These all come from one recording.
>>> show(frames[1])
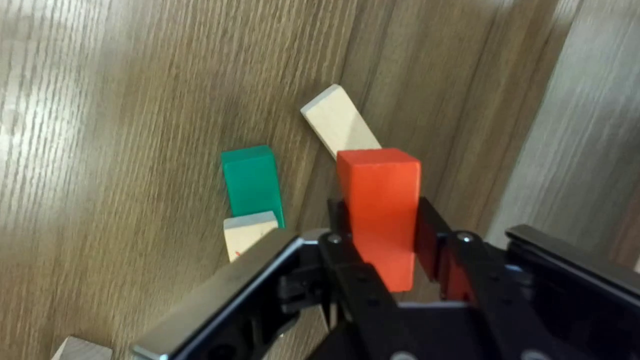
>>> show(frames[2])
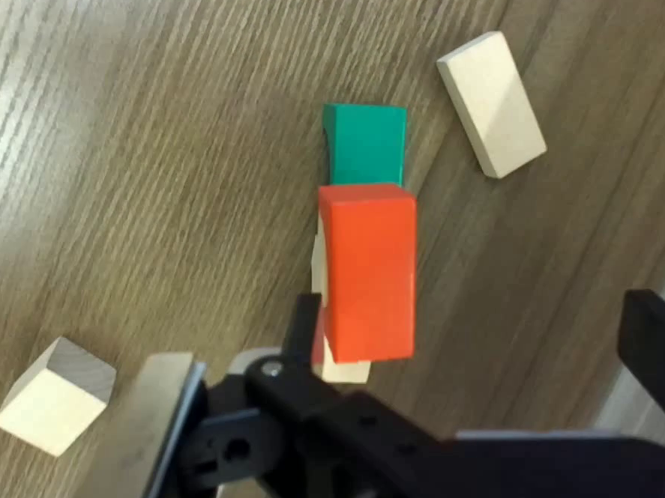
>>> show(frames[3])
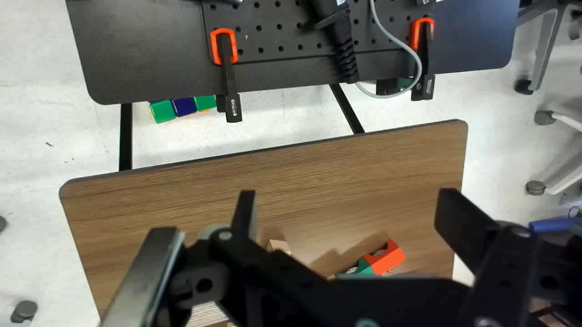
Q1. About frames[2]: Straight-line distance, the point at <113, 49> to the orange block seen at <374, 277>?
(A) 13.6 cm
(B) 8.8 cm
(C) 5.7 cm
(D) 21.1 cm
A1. (A) 13.6 cm

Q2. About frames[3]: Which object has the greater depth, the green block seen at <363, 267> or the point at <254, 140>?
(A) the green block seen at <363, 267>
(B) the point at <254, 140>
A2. (B) the point at <254, 140>

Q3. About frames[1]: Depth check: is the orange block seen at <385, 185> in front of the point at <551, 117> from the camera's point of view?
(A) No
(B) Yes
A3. (B) Yes

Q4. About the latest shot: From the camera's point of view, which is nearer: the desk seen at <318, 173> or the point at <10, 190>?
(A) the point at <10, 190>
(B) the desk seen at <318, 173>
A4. (B) the desk seen at <318, 173>

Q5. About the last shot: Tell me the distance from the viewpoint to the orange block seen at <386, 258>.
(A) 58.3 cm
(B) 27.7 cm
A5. (A) 58.3 cm

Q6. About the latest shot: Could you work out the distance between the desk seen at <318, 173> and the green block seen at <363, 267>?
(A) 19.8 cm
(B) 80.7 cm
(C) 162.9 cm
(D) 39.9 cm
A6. (A) 19.8 cm

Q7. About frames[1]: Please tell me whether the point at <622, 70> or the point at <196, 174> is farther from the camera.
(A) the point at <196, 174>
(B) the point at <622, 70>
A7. (B) the point at <622, 70>

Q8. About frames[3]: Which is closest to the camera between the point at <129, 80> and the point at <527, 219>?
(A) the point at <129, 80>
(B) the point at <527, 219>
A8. (A) the point at <129, 80>

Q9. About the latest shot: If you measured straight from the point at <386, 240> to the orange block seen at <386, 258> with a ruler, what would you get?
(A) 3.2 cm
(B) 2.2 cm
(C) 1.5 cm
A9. (A) 3.2 cm

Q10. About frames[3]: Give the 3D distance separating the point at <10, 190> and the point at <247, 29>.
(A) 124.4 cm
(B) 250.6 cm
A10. (A) 124.4 cm

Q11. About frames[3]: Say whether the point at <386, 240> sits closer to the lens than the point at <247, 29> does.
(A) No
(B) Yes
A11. (A) No

